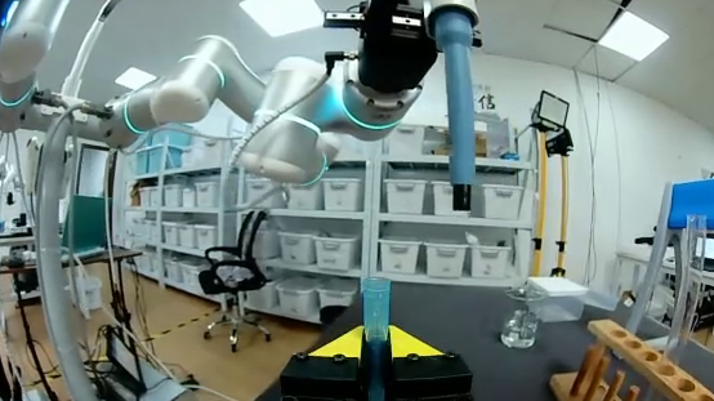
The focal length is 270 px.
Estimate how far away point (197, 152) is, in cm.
224.1
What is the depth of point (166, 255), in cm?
253.7
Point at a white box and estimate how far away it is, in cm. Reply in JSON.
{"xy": [405, 192], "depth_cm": 185.1}
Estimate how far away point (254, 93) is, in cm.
51.3
